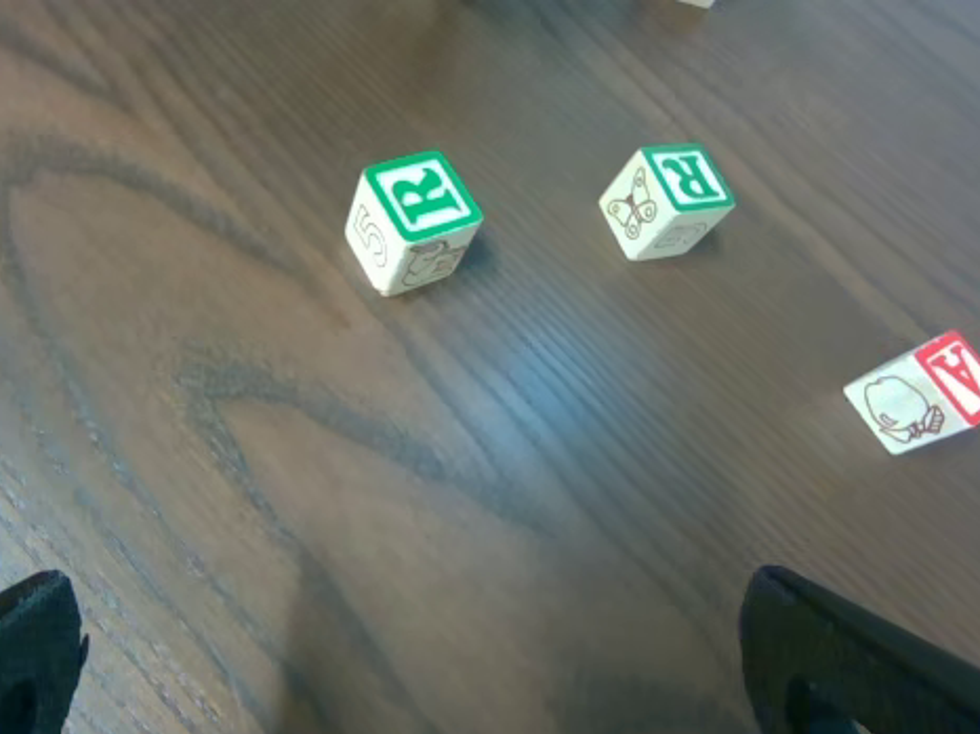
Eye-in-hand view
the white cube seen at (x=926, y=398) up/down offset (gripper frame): Down: 3.3 cm.
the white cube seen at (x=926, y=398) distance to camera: 23.2 cm.
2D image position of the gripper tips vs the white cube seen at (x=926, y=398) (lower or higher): Lower.
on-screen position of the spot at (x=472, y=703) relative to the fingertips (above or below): Below.
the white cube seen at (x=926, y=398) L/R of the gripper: Right.
